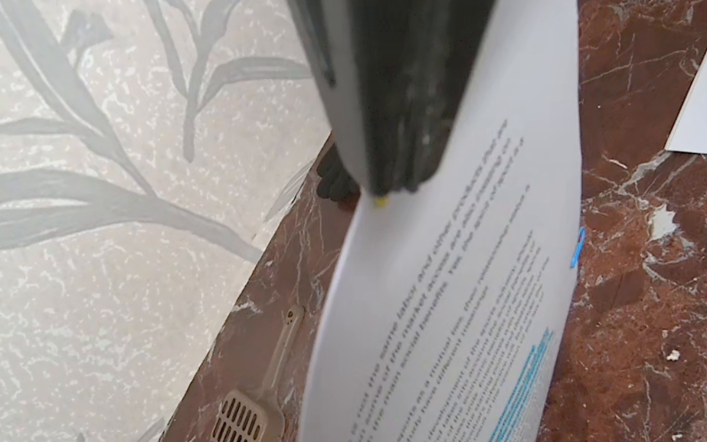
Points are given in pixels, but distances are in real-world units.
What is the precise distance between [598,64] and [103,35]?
1.400 ft

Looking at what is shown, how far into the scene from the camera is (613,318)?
336 millimetres

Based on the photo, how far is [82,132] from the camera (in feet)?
1.65

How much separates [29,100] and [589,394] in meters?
0.51

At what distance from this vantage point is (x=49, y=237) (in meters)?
0.51

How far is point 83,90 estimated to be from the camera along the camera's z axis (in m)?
0.49

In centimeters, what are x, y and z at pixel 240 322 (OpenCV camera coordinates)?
(-13.7, 11.6, 60.0)

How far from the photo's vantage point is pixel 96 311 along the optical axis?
21.86 inches

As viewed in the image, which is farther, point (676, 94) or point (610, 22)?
point (610, 22)

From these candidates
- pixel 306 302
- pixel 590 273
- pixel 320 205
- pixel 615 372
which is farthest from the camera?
pixel 320 205

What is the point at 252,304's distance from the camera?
59.9 cm

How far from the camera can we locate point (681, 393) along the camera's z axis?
0.30 metres

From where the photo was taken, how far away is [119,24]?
496 mm

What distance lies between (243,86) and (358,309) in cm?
53.2

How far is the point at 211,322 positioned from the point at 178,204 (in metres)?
0.16

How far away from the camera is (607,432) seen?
309 mm

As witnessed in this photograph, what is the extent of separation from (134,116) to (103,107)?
0.03 metres

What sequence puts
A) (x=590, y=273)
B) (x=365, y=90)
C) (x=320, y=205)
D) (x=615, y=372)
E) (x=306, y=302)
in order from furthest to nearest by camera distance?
1. (x=320, y=205)
2. (x=306, y=302)
3. (x=590, y=273)
4. (x=615, y=372)
5. (x=365, y=90)

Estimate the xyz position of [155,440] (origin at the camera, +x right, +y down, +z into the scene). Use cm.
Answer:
(-27.0, 28.1, 65.0)

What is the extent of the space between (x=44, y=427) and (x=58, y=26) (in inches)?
16.38

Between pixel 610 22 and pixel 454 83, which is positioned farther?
pixel 610 22

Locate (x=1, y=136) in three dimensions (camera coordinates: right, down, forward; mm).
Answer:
(-329, -73, 463)
